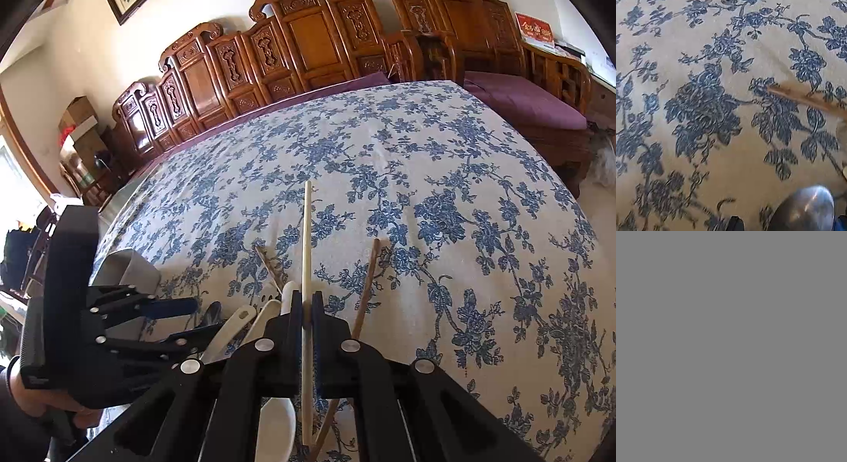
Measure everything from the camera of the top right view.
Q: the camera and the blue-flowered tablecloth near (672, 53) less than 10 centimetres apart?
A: No.
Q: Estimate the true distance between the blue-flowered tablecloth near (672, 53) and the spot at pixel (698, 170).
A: Roughly 10.9 centimetres.
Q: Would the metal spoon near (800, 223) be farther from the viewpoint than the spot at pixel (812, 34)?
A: No.
